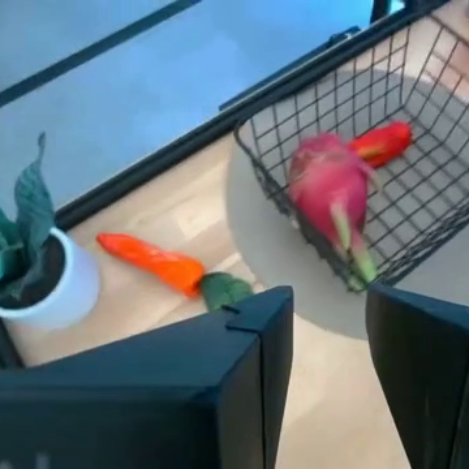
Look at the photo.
[request] What is the fingertip distance to the red pepper? Roughly is fine.
[reply] Around 447 mm.
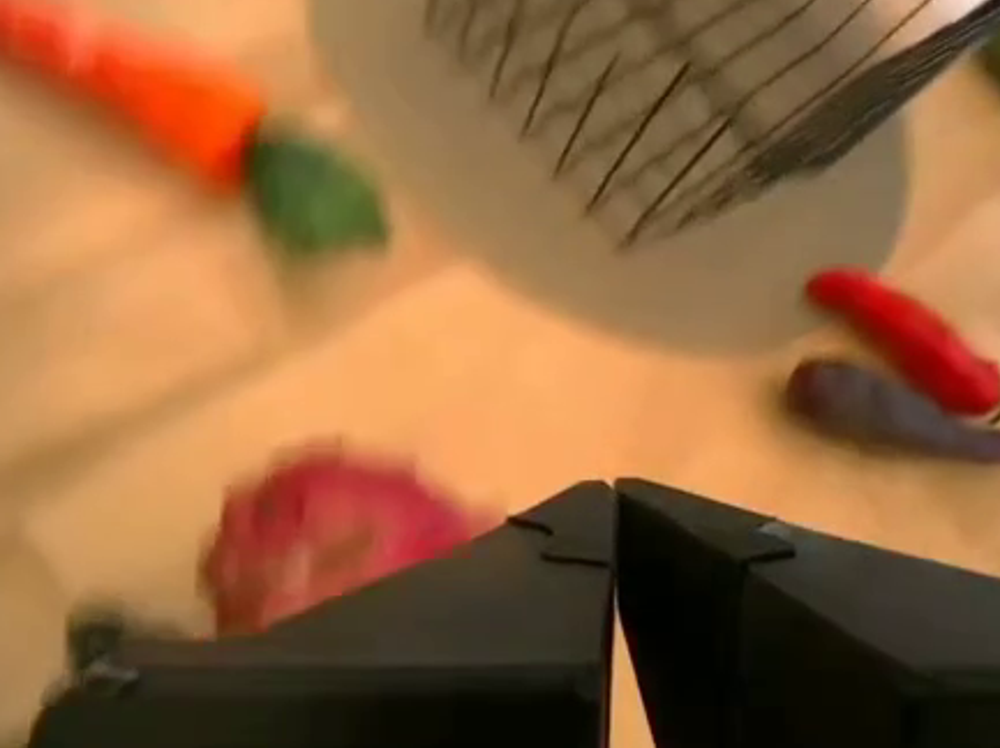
[request] What is the fingertip distance to the radish? Roughly is fine.
[reply] Around 124 mm.
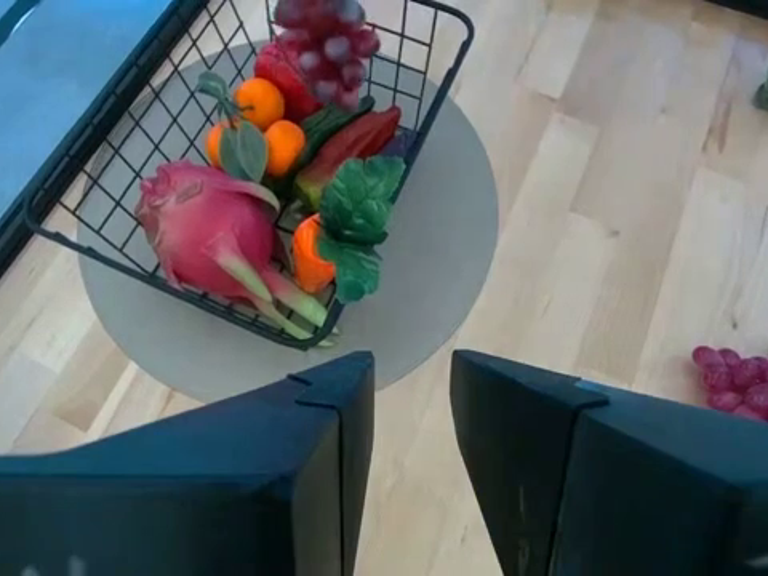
[request] What is the fingertip distance to the pink radish? Roughly is fine.
[reply] Around 289 mm.
